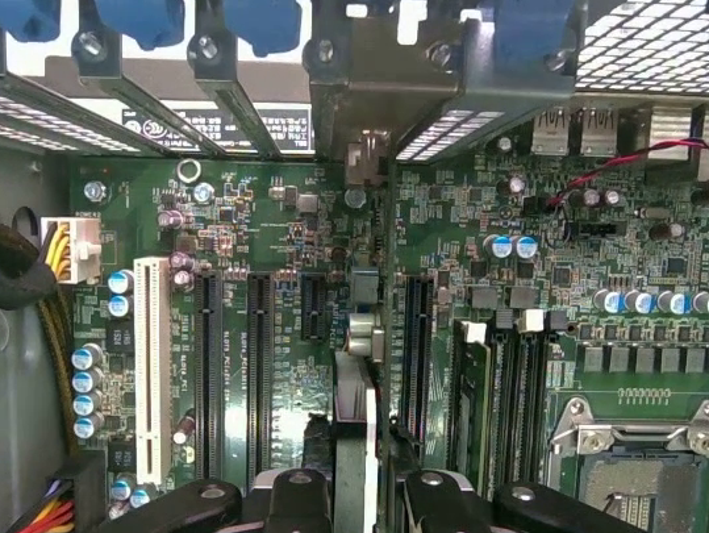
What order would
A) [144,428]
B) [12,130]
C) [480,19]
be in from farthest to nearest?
[144,428], [12,130], [480,19]

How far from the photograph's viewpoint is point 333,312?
20.3cm

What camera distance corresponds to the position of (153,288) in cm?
18.7

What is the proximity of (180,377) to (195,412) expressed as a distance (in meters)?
0.015

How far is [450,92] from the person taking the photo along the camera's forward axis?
96mm

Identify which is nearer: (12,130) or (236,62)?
(236,62)

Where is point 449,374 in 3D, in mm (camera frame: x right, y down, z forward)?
(38, 43, 208)

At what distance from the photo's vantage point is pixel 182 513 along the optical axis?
0.088 m

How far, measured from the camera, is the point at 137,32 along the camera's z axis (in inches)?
3.19

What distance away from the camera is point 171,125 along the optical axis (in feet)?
0.454

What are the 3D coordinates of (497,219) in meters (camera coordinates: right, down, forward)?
(0.056, -0.018, 0.205)

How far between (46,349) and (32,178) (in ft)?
0.212

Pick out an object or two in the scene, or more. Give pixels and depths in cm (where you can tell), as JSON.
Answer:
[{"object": "motherboard", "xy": [649, 390], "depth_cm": 21.4}, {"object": "gpu", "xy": [354, 463]}]

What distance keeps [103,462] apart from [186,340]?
5.8 centimetres

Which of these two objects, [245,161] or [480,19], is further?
[245,161]

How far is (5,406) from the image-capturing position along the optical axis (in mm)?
167

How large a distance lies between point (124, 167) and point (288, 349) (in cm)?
9.4

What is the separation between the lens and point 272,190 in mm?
199
